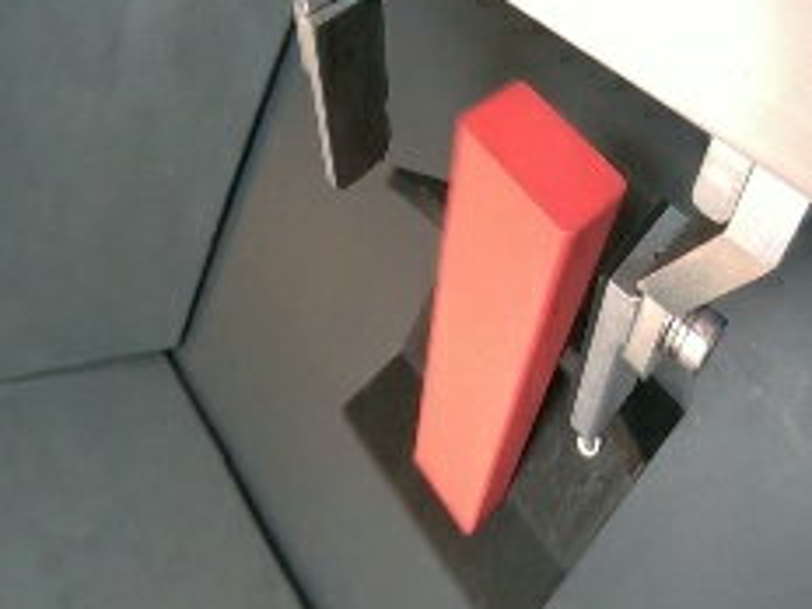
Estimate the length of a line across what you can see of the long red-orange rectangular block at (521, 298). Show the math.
True size ~ 14.2 cm
Opposite edges: (494, 506), (547, 107)
Size in pixels = sqrt((547 - 494)**2 + (506 - 107)**2) = 403 px
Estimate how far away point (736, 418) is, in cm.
21.7
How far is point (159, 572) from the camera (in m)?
0.359
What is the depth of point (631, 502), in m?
0.241
